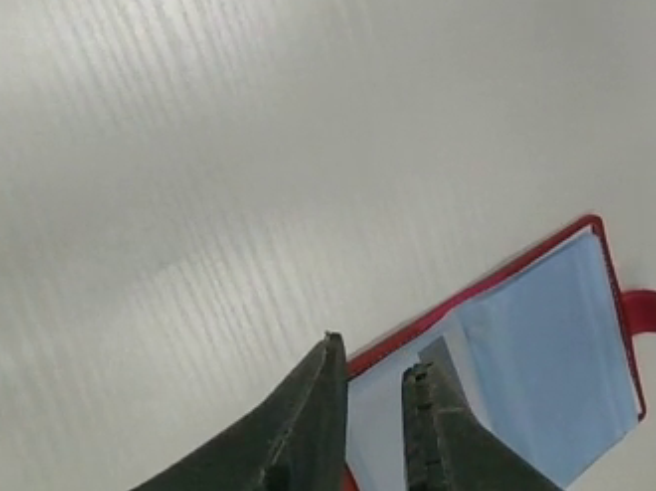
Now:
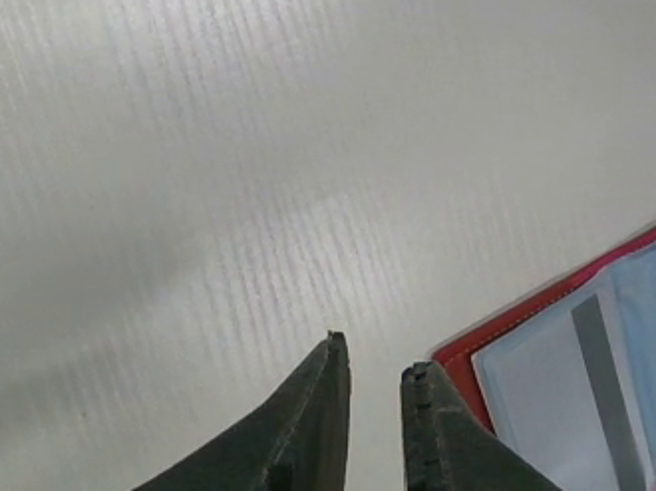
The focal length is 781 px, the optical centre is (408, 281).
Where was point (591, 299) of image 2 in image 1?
[438, 340]
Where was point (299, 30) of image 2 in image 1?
[130, 114]
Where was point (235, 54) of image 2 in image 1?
[68, 141]
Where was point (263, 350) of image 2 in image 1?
[113, 409]
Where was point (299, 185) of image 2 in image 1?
[139, 256]
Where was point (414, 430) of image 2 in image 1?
on the gripper
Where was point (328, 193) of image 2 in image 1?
[170, 261]
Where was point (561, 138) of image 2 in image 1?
[402, 192]
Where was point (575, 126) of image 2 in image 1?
[415, 180]
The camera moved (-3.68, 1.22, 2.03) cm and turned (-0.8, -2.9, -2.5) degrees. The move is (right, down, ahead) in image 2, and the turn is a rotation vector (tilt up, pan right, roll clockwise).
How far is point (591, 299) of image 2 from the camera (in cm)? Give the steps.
Same point in image 1: (438, 340)
Lens distortion: small
With the camera's turn undone = (438, 340) rotated by (0.8, 2.9, 2.5) degrees = (475, 331)
Shift in x = 475 - 591 = -116 px
Pixels from centre = 475 - 408 = 67 px
Depth = (focal length * move right - pixels from centre * move ahead) / shift = (781 * (-3.68) - 67 * 2.03) / (-116) = (-2874.08 - 136.01) / (-116) = -3010.09 / (-116) = 25.9 cm
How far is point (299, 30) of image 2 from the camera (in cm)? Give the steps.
Same point in image 1: (130, 114)
Lens distortion: small
With the camera's turn undone = (130, 114) rotated by (0.8, 2.9, 2.5) degrees = (181, 94)
Shift in x = 181 - 299 = -118 px
Pixels from centre = 181 - 408 = -227 px
Depth = (focal length * move right - pixels from centre * move ahead) / shift = (781 * (-3.68) - (-227) * 2.03) / (-118) = (-2874.08 - (-460.81)) / (-118) = -2413.27 / (-118) = 20.5 cm
